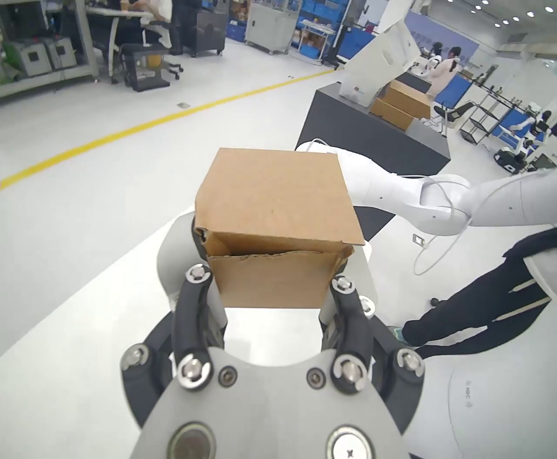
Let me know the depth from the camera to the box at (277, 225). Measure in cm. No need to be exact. About 10 centimetres.
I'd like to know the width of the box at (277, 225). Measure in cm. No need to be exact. About 8 centimetres.
